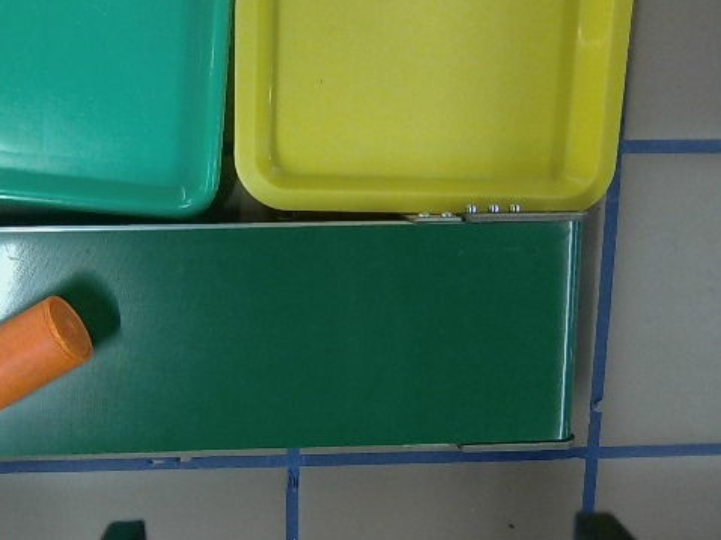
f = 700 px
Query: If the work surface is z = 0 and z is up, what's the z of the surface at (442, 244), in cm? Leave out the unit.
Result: 7.1
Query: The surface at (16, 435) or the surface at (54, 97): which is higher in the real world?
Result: surface at (16, 435)
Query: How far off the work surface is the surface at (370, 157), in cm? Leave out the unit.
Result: 0.0
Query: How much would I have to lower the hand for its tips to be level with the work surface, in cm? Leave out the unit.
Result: 36.7
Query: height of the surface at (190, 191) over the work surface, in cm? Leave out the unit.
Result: 1.7
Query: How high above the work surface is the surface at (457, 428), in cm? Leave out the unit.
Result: 7.3
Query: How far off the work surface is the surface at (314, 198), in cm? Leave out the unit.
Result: 3.1
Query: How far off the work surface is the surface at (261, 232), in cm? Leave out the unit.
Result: 7.2
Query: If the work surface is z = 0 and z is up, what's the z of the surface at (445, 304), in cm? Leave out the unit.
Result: 7.1
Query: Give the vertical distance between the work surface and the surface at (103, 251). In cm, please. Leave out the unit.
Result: 7.1
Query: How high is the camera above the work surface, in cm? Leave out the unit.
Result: 51.3
